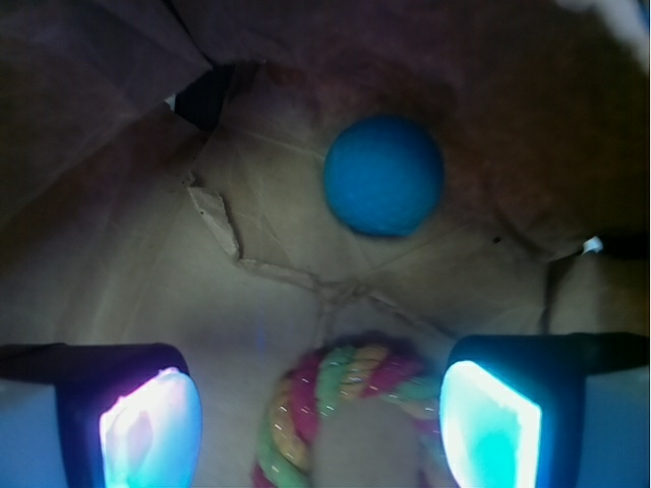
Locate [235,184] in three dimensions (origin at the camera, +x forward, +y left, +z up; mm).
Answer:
(122, 27, 24)

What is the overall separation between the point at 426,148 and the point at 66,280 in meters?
0.125

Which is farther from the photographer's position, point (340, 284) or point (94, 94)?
point (340, 284)

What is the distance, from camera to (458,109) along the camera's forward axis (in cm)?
10.3

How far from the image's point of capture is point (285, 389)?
0.107m

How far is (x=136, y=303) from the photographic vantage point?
11.4 cm

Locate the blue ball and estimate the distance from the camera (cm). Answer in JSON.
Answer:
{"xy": [385, 175], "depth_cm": 10.4}

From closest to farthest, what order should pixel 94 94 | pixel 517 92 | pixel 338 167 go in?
pixel 94 94 → pixel 517 92 → pixel 338 167

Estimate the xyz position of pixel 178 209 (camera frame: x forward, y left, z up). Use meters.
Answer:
(0.121, 0.048, 0.014)

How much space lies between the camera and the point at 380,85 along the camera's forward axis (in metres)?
0.114

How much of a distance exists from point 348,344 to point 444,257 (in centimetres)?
5.1

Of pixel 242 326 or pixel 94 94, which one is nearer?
pixel 94 94

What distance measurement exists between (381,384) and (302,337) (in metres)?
0.031

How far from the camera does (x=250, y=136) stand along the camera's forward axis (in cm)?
12.8

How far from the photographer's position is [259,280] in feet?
0.397

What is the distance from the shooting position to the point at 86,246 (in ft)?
0.361

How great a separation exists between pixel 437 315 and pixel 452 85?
0.257 feet

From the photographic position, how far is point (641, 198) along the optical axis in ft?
0.286
